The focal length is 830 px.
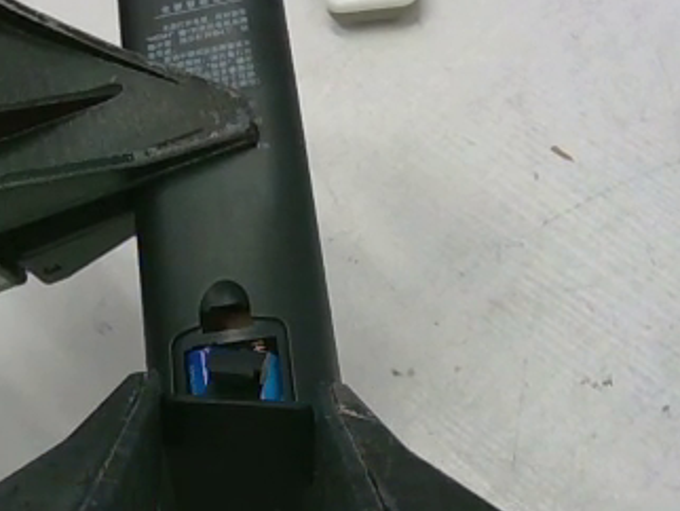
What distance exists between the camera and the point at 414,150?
41.3 cm

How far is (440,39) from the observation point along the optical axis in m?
0.444

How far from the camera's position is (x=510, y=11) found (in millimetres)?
446

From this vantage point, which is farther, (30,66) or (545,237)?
(545,237)

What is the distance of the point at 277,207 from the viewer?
20.4cm

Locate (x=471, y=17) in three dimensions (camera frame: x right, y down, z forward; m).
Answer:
(0.068, -0.123, 0.448)

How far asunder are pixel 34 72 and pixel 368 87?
246 mm

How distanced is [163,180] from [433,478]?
13.0cm

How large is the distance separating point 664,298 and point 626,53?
0.132 m

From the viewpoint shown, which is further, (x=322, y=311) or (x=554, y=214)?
(x=554, y=214)

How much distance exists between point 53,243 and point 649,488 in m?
0.238

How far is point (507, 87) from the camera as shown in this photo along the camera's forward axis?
423 millimetres

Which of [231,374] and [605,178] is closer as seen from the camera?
[231,374]

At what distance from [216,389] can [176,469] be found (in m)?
0.025

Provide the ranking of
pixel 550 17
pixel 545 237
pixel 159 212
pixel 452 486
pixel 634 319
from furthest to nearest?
pixel 550 17
pixel 545 237
pixel 634 319
pixel 159 212
pixel 452 486

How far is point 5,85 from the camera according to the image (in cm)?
21.2

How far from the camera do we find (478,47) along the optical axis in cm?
43.8

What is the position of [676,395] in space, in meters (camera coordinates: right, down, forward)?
(0.132, 0.056, 0.339)

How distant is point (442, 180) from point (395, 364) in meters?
0.095

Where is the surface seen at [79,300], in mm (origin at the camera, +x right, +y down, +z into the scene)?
(-129, 22, 401)

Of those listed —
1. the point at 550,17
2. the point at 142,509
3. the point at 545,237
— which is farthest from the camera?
the point at 550,17

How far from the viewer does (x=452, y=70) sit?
0.433 m

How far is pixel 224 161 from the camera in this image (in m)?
0.207
